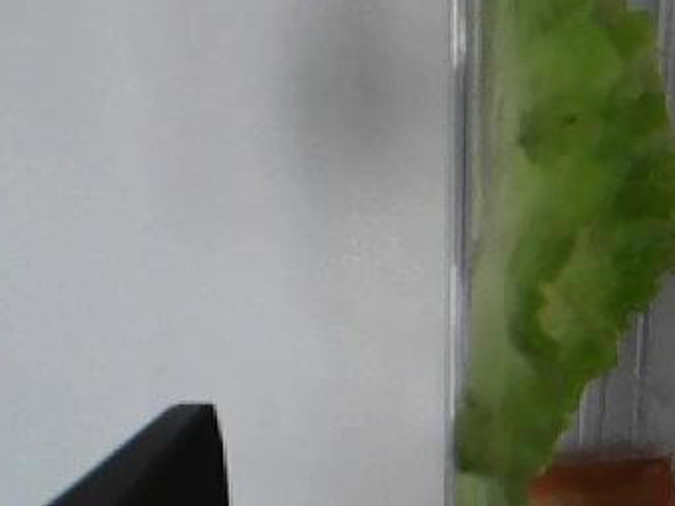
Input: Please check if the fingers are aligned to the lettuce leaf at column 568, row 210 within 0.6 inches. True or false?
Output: False
